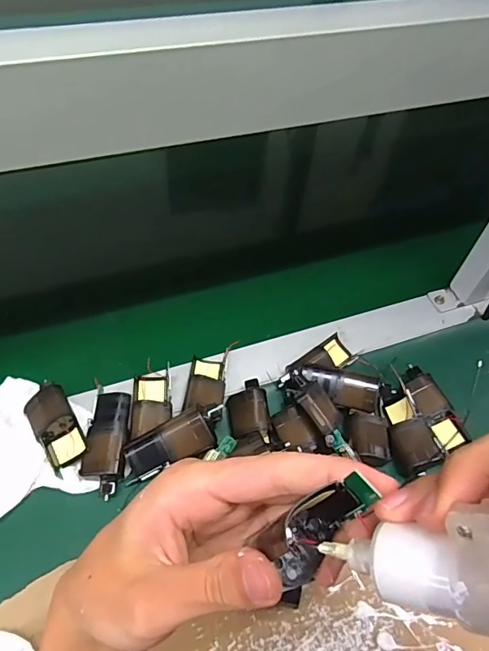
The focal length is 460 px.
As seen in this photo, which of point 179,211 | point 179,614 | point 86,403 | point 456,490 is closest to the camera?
point 456,490

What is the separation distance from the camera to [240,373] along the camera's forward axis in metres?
0.48

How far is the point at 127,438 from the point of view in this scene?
414 millimetres

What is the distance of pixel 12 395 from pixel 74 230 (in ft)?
1.66

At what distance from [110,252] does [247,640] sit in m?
0.70

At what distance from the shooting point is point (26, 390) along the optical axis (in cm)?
44.4

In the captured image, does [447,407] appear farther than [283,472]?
Yes

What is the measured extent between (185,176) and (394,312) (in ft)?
1.61

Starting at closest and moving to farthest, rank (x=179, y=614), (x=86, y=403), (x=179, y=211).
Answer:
(x=179, y=614), (x=86, y=403), (x=179, y=211)

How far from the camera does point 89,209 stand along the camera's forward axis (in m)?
0.85

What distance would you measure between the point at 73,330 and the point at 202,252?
0.38m

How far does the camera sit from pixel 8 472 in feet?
1.31

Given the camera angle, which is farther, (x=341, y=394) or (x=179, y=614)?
(x=341, y=394)

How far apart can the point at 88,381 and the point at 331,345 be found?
26.66 inches

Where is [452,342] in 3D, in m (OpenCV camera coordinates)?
(0.236, 0.019, 0.523)

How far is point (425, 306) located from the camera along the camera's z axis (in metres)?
0.55

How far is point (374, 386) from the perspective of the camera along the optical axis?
1.462 feet

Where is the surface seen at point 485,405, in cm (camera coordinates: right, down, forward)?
(25.3, 8.4, 48.3)

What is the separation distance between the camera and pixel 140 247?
2.892 feet

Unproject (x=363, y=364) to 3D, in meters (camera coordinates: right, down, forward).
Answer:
(0.125, 0.041, 0.485)

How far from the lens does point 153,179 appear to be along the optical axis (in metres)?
0.85

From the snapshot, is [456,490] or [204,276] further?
[204,276]

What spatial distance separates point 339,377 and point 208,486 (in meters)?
0.29
